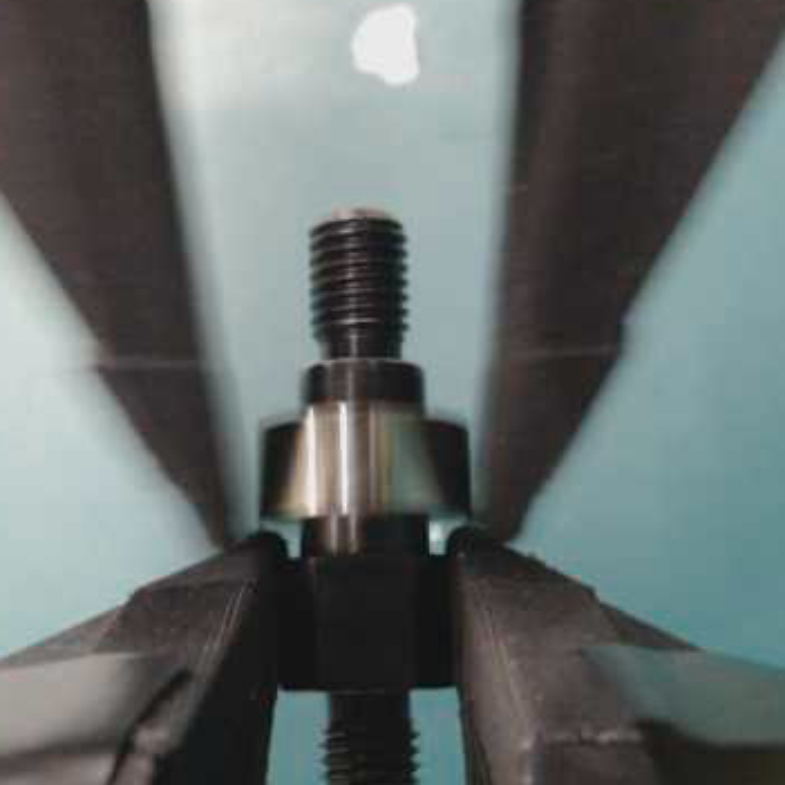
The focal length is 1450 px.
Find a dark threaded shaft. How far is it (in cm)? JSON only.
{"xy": [361, 244], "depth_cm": 15.7}
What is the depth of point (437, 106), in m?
0.253
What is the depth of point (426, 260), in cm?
24.2
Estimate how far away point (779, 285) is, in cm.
24.1
